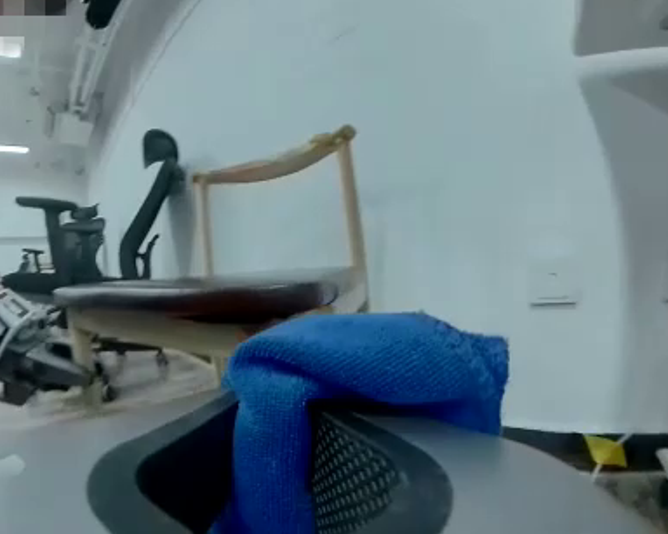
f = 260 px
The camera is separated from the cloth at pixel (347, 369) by 8 centimetres.
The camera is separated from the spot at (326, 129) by 68 centimetres.
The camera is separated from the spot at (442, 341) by 9 centimetres.
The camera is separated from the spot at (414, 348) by 9 centimetres.
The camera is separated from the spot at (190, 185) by 114 centimetres.
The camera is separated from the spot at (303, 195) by 75 centimetres.
